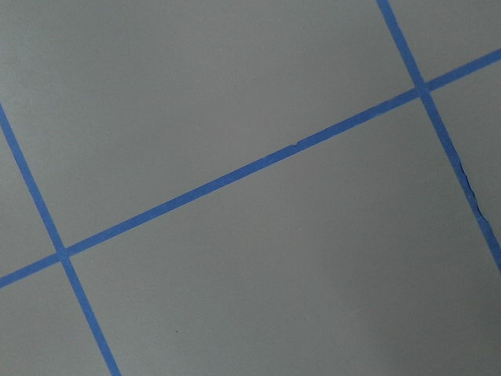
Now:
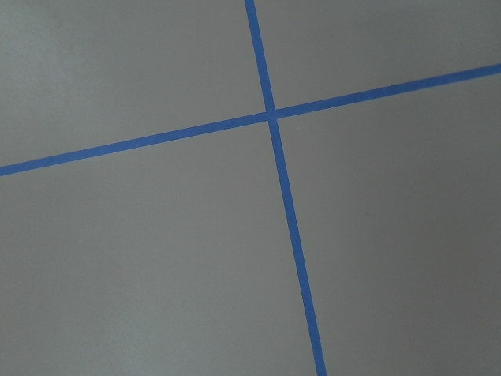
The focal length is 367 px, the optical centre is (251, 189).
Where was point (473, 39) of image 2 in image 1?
[237, 137]
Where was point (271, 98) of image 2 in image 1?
[58, 238]
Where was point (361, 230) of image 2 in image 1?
[175, 348]
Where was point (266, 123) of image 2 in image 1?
[59, 264]
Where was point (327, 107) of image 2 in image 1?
[114, 235]
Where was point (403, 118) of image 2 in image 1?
[188, 231]
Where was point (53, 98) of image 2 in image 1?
out of view
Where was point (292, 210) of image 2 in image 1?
[105, 343]
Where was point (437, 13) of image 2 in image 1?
[196, 120]
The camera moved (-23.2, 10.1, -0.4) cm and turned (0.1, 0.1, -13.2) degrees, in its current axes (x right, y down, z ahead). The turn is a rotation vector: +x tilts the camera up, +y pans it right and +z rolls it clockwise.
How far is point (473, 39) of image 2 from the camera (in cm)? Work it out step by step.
Match in image 1: (237, 137)
Lens distortion: small
With the camera's turn undone = (237, 137) rotated by (-0.1, -0.1, 13.2) degrees = (249, 136)
Shift in x = 249 - 473 = -224 px
Pixels from centre = 249 - 251 = -2 px
Depth = (focal length * move right - pixels from centre * move ahead) / shift = (367 * (-23.2) - (-2) * (-0.4)) / (-224) = (-8514.4 - 0.8) / (-224) = -8515.2 / (-224) = 38.0 cm
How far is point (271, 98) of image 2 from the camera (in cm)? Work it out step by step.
Match in image 1: (58, 238)
Lens distortion: small
With the camera's turn undone = (58, 238) rotated by (-0.1, -0.1, 13.2) degrees = (51, 193)
Shift in x = 51 - 271 = -220 px
Pixels from centre = 51 - 251 = -200 px
Depth = (focal length * move right - pixels from centre * move ahead) / shift = (367 * (-23.2) - (-200) * (-0.4)) / (-220) = (-8514.4 - 80) / (-220) = -8594.4 / (-220) = 39.1 cm
